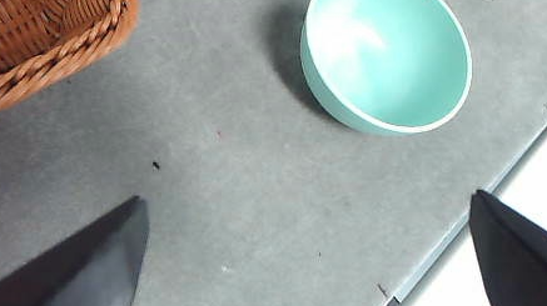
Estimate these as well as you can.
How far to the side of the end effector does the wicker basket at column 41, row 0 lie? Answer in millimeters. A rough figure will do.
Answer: Close to 159 mm to the left.
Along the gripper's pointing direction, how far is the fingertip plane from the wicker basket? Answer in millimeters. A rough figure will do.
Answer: 224 mm along the approach axis.
